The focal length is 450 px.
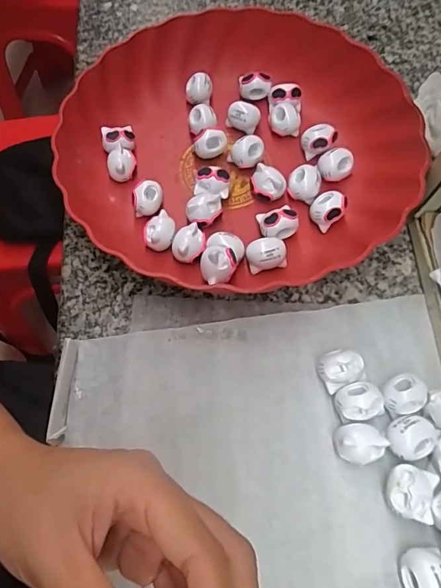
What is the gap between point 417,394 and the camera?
0.276m

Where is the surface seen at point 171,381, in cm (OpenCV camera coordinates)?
(-3.3, 5.3, 28.0)

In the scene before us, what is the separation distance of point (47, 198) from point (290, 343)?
0.433m

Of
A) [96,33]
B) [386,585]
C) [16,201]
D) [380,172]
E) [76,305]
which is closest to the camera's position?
[386,585]

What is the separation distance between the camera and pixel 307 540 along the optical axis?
0.256 m

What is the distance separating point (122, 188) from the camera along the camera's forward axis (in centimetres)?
34.2

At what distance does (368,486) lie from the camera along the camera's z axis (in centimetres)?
27.2

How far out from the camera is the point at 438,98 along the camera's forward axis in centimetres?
38.0

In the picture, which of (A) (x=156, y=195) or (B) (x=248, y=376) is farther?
(A) (x=156, y=195)

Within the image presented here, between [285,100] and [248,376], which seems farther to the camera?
[285,100]

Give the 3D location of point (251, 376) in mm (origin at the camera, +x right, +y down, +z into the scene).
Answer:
(16, 50, 291)

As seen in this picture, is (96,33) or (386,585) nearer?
(386,585)

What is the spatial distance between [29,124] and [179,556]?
2.486 ft

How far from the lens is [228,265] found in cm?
29.1

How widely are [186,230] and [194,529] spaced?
0.196 meters

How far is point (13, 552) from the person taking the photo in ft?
0.523

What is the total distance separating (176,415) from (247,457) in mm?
46

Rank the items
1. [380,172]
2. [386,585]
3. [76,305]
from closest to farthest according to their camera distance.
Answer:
[386,585], [76,305], [380,172]

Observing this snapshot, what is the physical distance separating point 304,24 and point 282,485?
33.6 cm

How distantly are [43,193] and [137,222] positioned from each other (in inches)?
12.69

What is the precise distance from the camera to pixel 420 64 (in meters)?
0.424

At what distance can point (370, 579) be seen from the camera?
25.4cm

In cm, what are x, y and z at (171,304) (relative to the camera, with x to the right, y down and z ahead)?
(-3.6, 0.7, 30.8)
